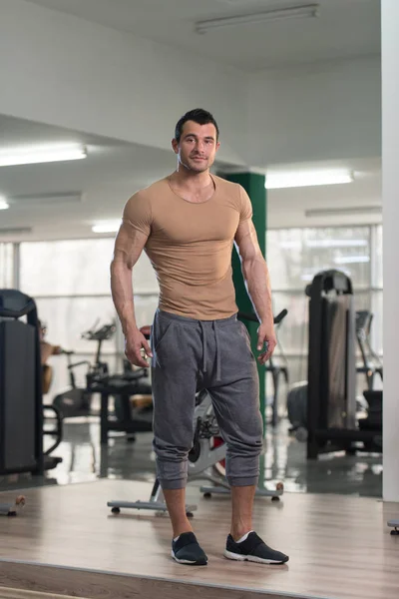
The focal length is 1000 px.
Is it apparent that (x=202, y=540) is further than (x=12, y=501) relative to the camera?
No

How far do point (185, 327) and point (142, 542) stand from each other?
3.12 feet

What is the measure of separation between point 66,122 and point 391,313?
306 cm

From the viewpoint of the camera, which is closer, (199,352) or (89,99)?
(199,352)

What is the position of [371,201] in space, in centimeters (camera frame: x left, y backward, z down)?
(-214, -1245, -122)

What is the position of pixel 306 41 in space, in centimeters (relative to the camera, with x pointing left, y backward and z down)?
(-86, -803, -207)

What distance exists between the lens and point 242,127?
352 inches

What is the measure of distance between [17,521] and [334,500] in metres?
1.61

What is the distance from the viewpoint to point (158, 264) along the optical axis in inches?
135

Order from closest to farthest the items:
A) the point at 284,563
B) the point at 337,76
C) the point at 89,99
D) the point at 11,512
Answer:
the point at 284,563 < the point at 11,512 < the point at 89,99 < the point at 337,76

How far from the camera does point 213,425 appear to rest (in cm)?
500

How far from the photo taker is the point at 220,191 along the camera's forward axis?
3459 mm

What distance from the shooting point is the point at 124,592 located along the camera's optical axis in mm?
3162

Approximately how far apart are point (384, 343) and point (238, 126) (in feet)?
14.0

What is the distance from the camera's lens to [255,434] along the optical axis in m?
3.45

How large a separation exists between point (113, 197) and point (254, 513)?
7.23 m

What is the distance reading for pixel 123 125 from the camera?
299 inches

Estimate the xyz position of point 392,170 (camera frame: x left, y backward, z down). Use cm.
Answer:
(-98, -511, -66)

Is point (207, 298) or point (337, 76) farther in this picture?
point (337, 76)

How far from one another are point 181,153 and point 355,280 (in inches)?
434

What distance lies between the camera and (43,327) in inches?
340

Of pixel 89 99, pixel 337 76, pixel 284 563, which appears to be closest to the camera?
pixel 284 563

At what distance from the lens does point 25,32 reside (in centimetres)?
678
